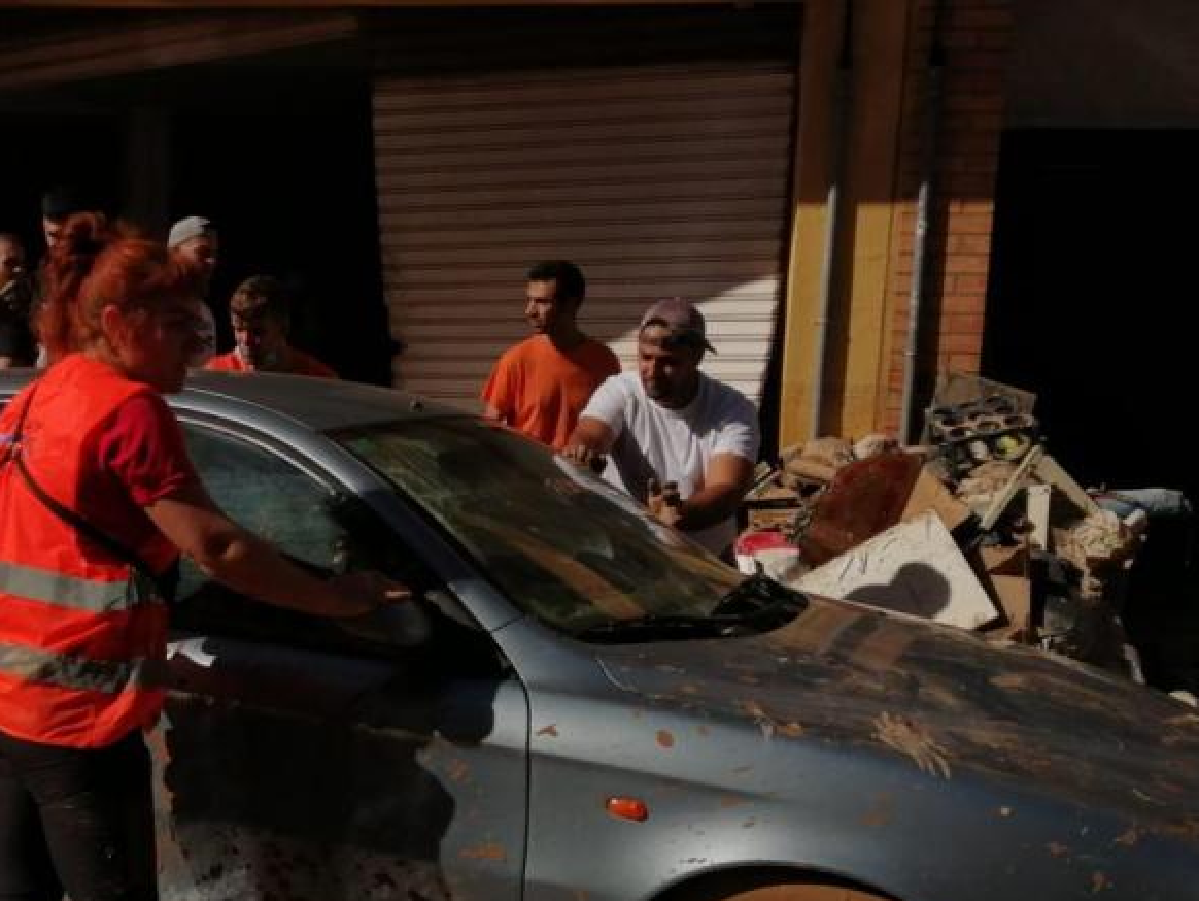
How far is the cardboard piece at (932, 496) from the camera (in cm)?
718.0
